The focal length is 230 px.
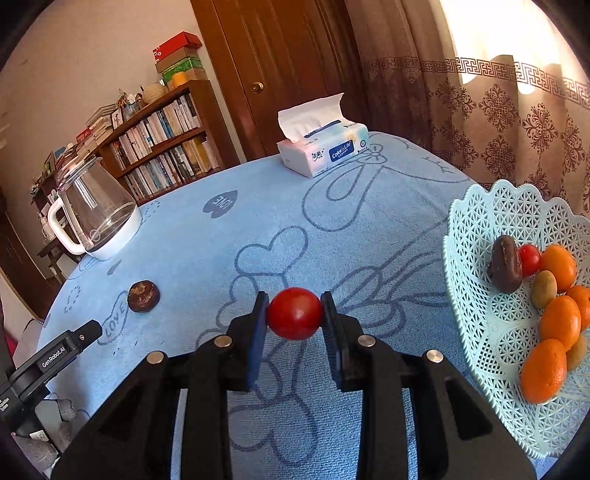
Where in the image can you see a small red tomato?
(530, 259)

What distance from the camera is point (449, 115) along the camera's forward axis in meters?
0.640

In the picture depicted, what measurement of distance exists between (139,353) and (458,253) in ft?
0.915

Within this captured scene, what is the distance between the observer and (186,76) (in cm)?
83.4

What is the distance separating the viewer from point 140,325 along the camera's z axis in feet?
0.628

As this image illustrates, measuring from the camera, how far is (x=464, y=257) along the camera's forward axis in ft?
0.395

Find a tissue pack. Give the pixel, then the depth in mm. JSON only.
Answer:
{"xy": [323, 150], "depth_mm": 306}

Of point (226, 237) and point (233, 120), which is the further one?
point (233, 120)

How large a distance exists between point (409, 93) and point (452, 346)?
940 mm

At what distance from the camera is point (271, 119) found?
1.171 meters

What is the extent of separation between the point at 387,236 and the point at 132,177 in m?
1.614

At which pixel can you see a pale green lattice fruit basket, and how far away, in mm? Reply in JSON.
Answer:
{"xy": [476, 222], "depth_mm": 132}

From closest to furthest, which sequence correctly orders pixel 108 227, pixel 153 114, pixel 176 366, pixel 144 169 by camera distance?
pixel 176 366 < pixel 108 227 < pixel 153 114 < pixel 144 169

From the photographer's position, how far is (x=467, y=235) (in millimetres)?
128

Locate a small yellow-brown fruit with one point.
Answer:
(544, 289)

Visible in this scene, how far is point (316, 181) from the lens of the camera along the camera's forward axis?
30.6 centimetres

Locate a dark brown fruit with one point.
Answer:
(504,264)

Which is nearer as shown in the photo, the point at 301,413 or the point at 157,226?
the point at 301,413

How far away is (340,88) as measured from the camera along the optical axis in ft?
3.405

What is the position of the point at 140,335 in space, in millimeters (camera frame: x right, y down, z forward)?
(-158, 97, 181)

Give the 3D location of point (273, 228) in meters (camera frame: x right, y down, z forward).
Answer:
(-0.021, -0.015, 0.250)

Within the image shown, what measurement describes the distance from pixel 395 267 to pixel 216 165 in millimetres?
1206
